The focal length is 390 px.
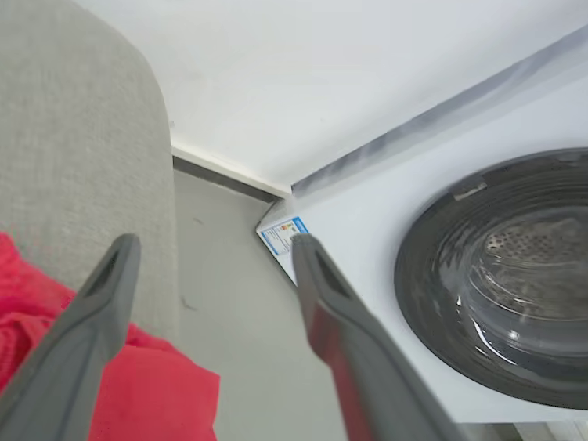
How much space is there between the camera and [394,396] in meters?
0.068

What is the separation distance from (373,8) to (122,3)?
0.340m

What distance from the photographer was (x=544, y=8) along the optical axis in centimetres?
62.2

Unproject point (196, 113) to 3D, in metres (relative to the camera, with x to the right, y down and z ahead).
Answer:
(-0.173, -0.193, 0.662)

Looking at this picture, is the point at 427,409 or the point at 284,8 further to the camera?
the point at 284,8

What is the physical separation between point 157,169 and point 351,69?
1.522 ft

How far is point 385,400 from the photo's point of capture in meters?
0.067

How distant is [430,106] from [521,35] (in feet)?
0.563

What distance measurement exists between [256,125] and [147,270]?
21.00 inches

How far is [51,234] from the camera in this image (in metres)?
0.191

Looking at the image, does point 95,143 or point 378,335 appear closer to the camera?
point 378,335

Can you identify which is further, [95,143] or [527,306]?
[527,306]

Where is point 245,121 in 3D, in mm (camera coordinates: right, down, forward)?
(-92, -187, 713)

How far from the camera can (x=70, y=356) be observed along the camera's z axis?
0.209 feet

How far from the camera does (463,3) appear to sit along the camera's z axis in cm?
58.4

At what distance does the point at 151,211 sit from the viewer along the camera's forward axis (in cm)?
26.7

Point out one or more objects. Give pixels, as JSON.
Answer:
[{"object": "washing machine", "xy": [555, 274]}, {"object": "garment", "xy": [156, 431]}]

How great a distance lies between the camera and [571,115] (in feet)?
1.851
